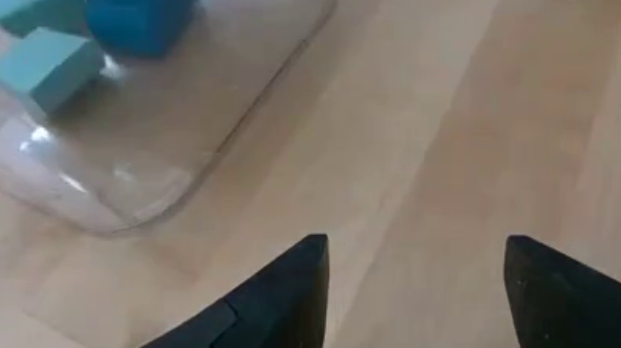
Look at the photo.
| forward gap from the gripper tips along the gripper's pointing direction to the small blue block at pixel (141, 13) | 115 millimeters. |
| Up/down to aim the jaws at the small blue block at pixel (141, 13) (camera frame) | Up. |
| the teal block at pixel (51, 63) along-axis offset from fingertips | 92 millimeters. |
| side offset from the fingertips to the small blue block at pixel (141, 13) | Left 101 millimeters. |
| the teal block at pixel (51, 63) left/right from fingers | Left 126 millimeters. |
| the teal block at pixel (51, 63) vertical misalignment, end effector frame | Up 31 millimeters. |
